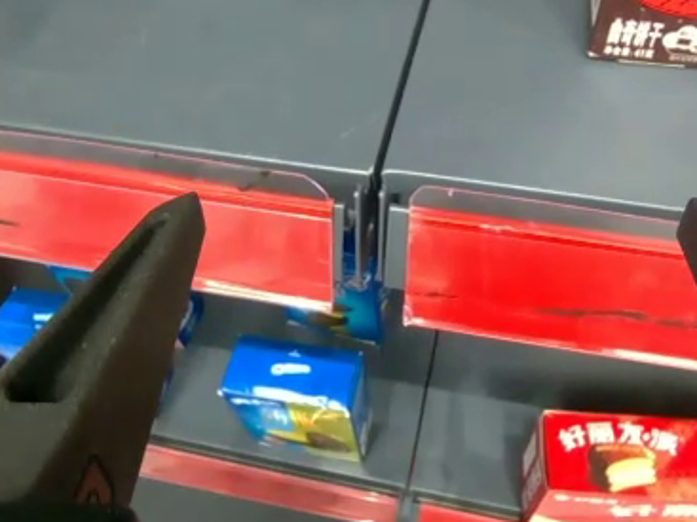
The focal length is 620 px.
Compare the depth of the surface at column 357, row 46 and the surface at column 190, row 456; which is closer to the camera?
The surface at column 357, row 46
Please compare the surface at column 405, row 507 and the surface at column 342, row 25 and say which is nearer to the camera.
The surface at column 342, row 25
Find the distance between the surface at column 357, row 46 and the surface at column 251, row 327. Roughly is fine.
About 41 centimetres
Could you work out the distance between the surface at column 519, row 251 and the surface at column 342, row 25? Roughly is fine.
About 11 centimetres
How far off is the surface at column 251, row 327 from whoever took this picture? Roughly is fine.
About 59 centimetres
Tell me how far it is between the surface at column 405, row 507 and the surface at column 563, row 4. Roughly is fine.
About 43 centimetres
